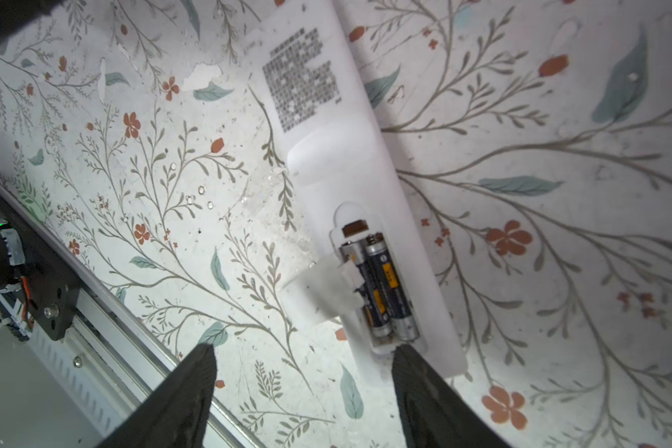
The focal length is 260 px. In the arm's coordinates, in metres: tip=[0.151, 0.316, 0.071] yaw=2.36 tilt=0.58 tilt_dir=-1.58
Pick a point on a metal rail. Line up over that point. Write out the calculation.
Metal rail: pixel (120, 307)
Where the gripper would land: (331, 320)
Gap right in the image: about -0.194 m
Gap up in the image: about -0.032 m, after correcting for the viewing angle (in raw pixels, the point is above the landing spot)
Image right, in the arm's axes = (cos(yaw), sin(yaw)) = (cos(2.36), sin(2.36)) = (-0.710, 0.704)
Image up, in the arm's axes = (-sin(yaw), cos(yaw)) = (-0.704, -0.710)
Move = gap right * image right + gap up * image up = -0.194 * (-0.710, 0.704) + (-0.032) * (-0.704, -0.710) = (0.160, -0.114) m
Goal = tip + move = (0.151, 0.316) + (0.160, -0.114) = (0.311, 0.202) m
Distance to move = sqrt(0.160^2 + (-0.114)^2) = 0.196 m
Lined up before the move (within 0.02 m)? 0.196 >= 0.02, so no
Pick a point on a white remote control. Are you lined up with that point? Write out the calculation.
White remote control: pixel (336, 150)
Where the gripper would land: (331, 320)
Gap right in the image: about 0.003 m
Gap up in the image: about 0.076 m
Image right, in the arm's axes = (cos(yaw), sin(yaw)) = (cos(2.36), sin(2.36)) = (-0.710, 0.704)
Image up, in the arm's axes = (-sin(yaw), cos(yaw)) = (-0.704, -0.710)
Move = gap right * image right + gap up * image up = 0.003 * (-0.710, 0.704) + 0.076 * (-0.704, -0.710) = (-0.056, -0.052) m
Goal = tip + move = (0.151, 0.316) + (-0.056, -0.052) = (0.095, 0.264) m
Distance to move = sqrt((-0.056)^2 + (-0.052)^2) = 0.076 m
Lined up (within 0.02 m)? 0.076 >= 0.02, so no
